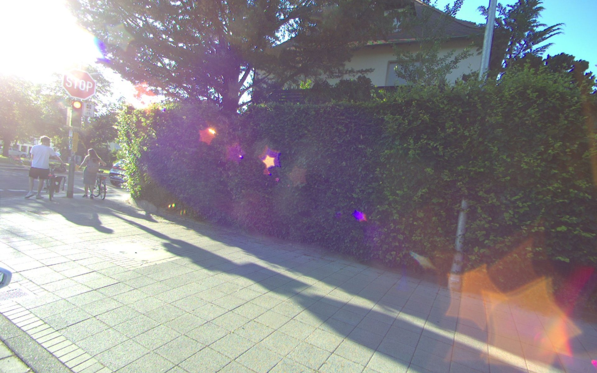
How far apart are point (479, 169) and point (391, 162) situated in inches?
51.2

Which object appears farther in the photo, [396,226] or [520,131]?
[396,226]

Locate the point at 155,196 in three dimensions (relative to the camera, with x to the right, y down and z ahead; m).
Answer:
(-4.07, 0.05, 8.64)

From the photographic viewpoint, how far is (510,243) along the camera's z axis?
4398mm

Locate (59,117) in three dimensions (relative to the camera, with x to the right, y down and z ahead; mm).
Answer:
(-23853, -7446, 30444)

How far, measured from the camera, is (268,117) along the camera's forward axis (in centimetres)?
646

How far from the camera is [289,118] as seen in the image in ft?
20.3

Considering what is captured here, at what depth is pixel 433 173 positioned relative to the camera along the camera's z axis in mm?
4861

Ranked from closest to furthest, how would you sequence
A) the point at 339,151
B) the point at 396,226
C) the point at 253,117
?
the point at 396,226 → the point at 339,151 → the point at 253,117

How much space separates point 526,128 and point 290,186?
3.88 metres

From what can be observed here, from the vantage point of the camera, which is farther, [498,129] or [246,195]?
[246,195]

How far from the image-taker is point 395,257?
17.3 ft

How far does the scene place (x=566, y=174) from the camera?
413cm

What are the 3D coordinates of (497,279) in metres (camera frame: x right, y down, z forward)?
(2.95, 1.22, 4.58)

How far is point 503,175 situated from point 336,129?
2737 millimetres

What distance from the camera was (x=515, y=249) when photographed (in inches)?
173

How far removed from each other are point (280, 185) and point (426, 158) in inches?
111

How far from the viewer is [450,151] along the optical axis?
15.6ft

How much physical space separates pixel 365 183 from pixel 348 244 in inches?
45.1

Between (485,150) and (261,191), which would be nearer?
(485,150)

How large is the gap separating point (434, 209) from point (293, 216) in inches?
105

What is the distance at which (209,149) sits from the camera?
7270 mm

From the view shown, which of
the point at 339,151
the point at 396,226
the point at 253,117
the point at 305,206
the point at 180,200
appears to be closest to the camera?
the point at 396,226
